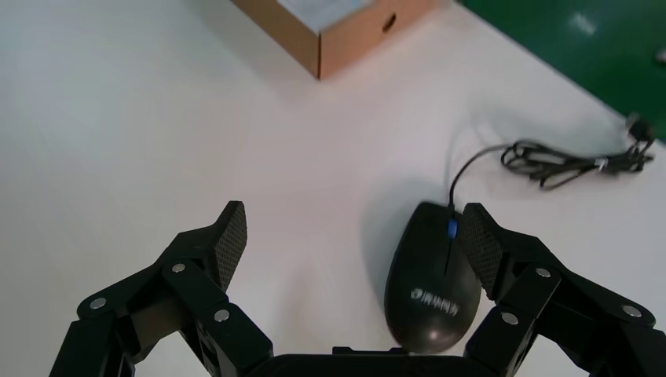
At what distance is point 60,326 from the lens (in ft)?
0.724

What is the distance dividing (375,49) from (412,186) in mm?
163

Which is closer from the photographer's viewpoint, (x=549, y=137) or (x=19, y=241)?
(x=19, y=241)

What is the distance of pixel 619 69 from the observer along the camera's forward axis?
37.2 cm

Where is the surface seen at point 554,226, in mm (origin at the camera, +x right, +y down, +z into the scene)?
(186, 29, 288)

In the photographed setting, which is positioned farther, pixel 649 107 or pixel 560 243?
pixel 649 107

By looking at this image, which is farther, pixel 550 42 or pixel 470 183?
pixel 550 42

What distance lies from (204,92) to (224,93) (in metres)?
0.018

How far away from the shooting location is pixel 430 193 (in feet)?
0.962

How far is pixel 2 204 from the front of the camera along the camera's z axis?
24.8 cm

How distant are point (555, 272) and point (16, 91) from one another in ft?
1.316

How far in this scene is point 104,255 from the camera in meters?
0.242

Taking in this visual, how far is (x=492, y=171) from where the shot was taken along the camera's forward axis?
1.005ft

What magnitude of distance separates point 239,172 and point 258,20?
17.5 cm

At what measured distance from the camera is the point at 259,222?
0.872ft

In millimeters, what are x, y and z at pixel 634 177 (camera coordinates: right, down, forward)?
(277, -14, 314)

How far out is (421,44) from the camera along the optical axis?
37.4cm
